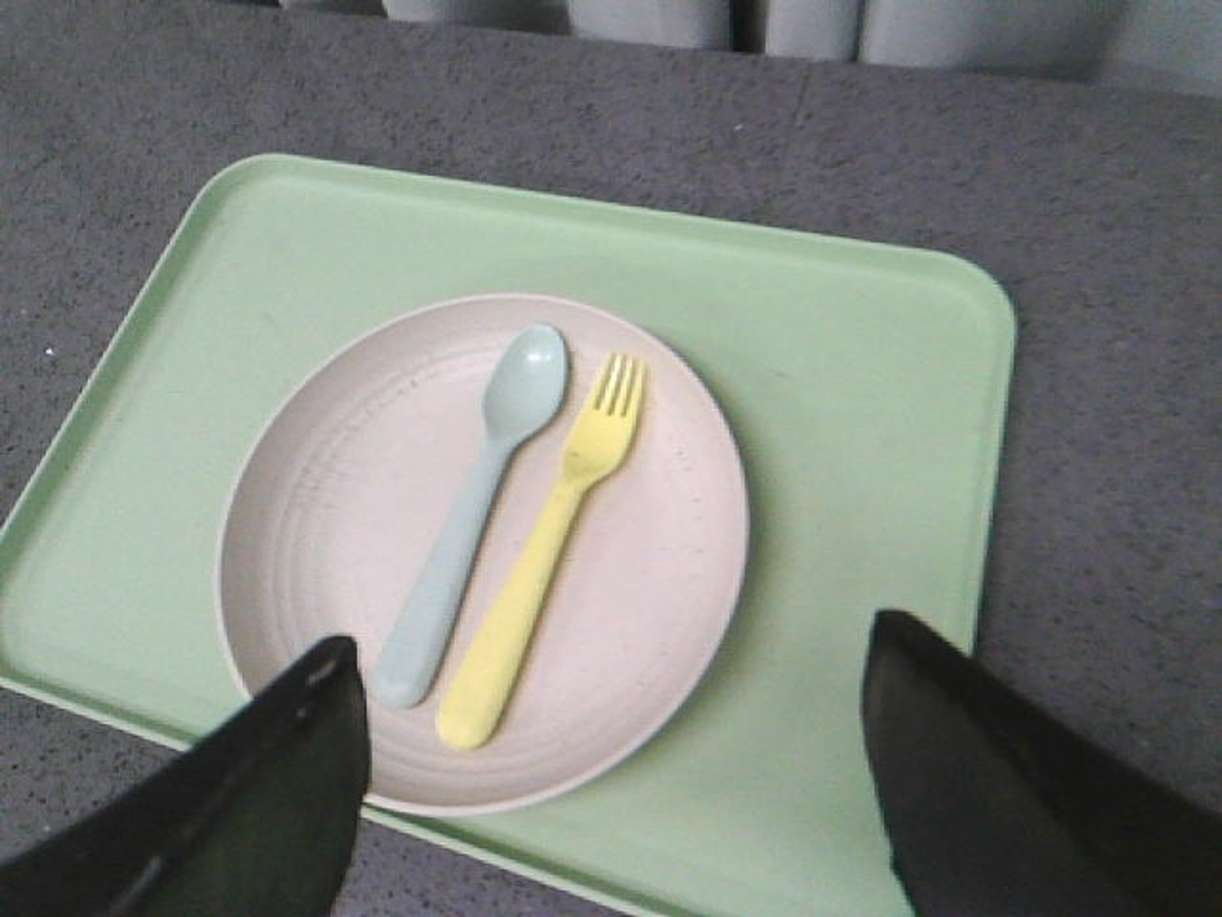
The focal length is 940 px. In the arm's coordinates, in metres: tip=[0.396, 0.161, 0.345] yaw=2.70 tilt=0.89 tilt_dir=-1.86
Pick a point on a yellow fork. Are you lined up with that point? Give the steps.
Yellow fork: pixel (600, 438)
Spot straight below the gripper: (761, 865)
Error right in the picture ≈ -0.048 m
Error up in the picture ≈ 0.155 m
Picture right, in the arm's axes = (cos(yaw), sin(yaw)) = (cos(2.70), sin(2.70)) = (-0.904, 0.427)
Picture up, in the arm's axes = (-sin(yaw), cos(yaw)) = (-0.427, -0.904)
Move = error right × picture right + error up × picture up = -0.048 × (-0.904, 0.427) + 0.155 × (-0.427, -0.904) = (-0.023, -0.161) m
New position = tip + move = (0.396, 0.161) + (-0.023, -0.161) = (0.373, 0.000) m
Distance to move = √((-0.023)² + (-0.161)²) = 0.163 m
Lined up (within 0.02 m)? 0.163 ≥ 0.02, so no
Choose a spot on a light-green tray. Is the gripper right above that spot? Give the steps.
Light-green tray: pixel (854, 358)
Spot straight below the gripper: (761, 865)
Error right in the picture ≈ 0.056 m
Error up in the picture ≈ 0.184 m
Picture right, in the arm's axes = (cos(yaw), sin(yaw)) = (cos(2.70), sin(2.70)) = (-0.904, 0.427)
Picture up, in the arm's axes = (-sin(yaw), cos(yaw)) = (-0.427, -0.904)
Move = error right × picture right + error up × picture up = 0.056 × (-0.904, 0.427) + 0.184 × (-0.427, -0.904) = (-0.129, -0.142) m
New position = tip + move = (0.396, 0.161) + (-0.129, -0.142) = (0.267, 0.019) m
Distance to move = √((-0.129)² + (-0.142)²) = 0.192 m
Lined up (within 0.02 m)? 0.192 ≥ 0.02, so no
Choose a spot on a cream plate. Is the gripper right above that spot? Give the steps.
Cream plate: pixel (354, 476)
Spot straight below the gripper: (761, 865)
Error right in the picture ≈ -0.152 m
Error up in the picture ≈ 0.151 m
Picture right, in the arm's axes = (cos(yaw), sin(yaw)) = (cos(2.70), sin(2.70)) = (-0.904, 0.427)
Picture up, in the arm's axes = (-sin(yaw), cos(yaw)) = (-0.427, -0.904)
Move = error right × picture right + error up × picture up = -0.152 × (-0.904, 0.427) + 0.151 × (-0.427, -0.904) = (0.073, -0.201) m
New position = tip + move = (0.396, 0.161) + (0.073, -0.201) = (0.469, -0.040) m
Distance to move = √(0.073² + (-0.201)²) = 0.214 m
Lined up (within 0.02 m)? 0.214 ≥ 0.02, so no
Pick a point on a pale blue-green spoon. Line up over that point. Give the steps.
Pale blue-green spoon: pixel (524, 392)
Spot straight below the gripper: (761, 865)
Error right in the picture ≈ -0.079 m
Error up in the picture ≈ 0.179 m
Picture right, in the arm's axes = (cos(yaw), sin(yaw)) = (cos(2.70), sin(2.70)) = (-0.904, 0.427)
Picture up, in the arm's axes = (-sin(yaw), cos(yaw)) = (-0.427, -0.904)
Move = error right × picture right + error up × picture up = -0.079 × (-0.904, 0.427) + 0.179 × (-0.427, -0.904) = (-0.005, -0.196) m
New position = tip + move = (0.396, 0.161) + (-0.005, -0.196) = (0.391, -0.035) m
Distance to move = √((-0.005)² + (-0.196)²) = 0.196 m
Lined up already (within 0.02 m)? 0.196 ≥ 0.02, so no
